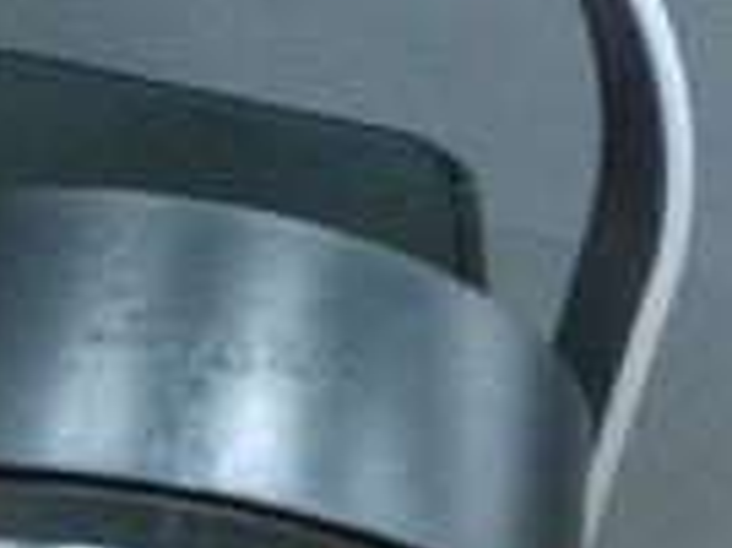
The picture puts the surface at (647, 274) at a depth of 222 mm.
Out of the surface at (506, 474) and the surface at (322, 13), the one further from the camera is the surface at (322, 13).
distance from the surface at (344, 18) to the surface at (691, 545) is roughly 246 mm
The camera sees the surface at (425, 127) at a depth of 543 mm.
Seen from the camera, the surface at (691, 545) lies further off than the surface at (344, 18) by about 109 mm.
